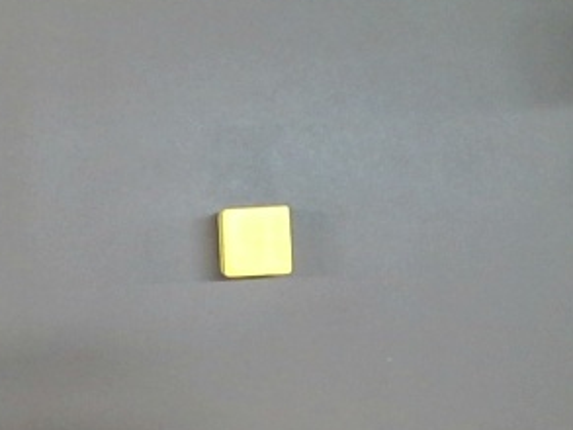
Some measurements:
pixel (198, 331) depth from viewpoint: 59.2 cm
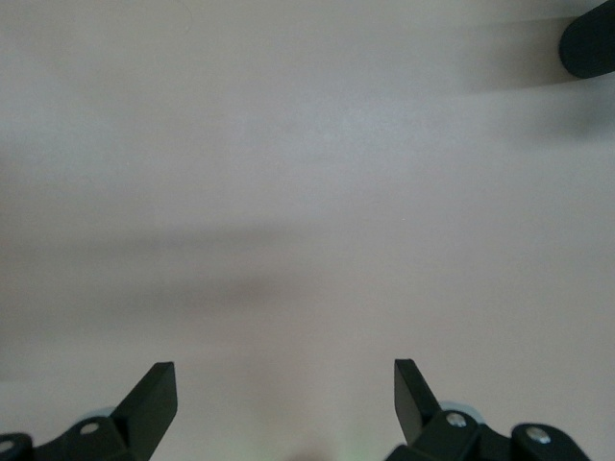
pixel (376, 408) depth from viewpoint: 67.3 cm
